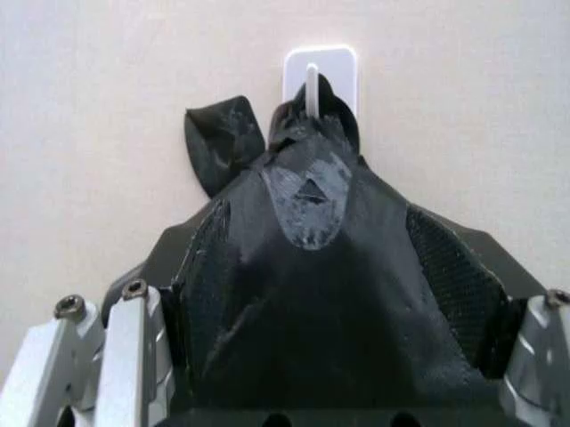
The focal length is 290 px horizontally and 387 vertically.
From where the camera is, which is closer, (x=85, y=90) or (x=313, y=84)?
(x=313, y=84)

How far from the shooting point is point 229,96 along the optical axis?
0.708 feet

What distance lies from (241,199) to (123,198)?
15.5 centimetres

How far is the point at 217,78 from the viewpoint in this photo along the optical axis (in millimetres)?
218

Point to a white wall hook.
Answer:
[318,68]

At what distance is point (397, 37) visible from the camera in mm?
187

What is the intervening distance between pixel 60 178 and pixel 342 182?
0.823 ft

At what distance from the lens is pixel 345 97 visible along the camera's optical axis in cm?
19.1

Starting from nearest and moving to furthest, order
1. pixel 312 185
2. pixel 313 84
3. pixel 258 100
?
pixel 312 185, pixel 313 84, pixel 258 100

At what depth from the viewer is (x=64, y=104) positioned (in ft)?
0.822

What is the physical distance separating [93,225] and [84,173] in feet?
0.113

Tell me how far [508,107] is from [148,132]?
246mm

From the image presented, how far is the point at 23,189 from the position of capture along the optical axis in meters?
0.257

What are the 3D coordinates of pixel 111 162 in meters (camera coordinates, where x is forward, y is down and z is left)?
(0.236, -0.033, 0.138)

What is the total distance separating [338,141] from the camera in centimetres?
13.1

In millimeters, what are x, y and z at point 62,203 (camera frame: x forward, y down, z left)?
(246, -8, 186)

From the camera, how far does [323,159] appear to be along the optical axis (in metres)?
0.123

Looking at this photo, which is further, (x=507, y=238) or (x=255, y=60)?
(x=255, y=60)
